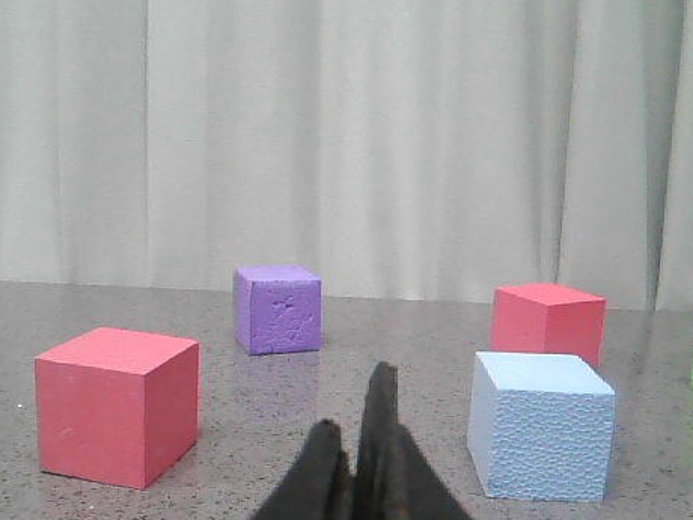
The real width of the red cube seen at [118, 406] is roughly 8 cm.
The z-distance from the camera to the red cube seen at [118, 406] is 36 cm.
